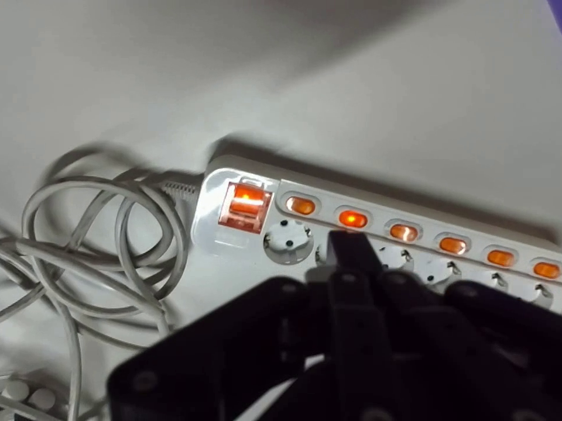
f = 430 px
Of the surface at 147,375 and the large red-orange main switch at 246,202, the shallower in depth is the surface at 147,375.
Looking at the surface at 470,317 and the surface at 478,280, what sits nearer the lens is the surface at 470,317.
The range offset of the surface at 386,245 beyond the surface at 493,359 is 0.248m.
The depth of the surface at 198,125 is 0.330m.
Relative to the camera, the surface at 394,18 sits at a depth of 0.308m.
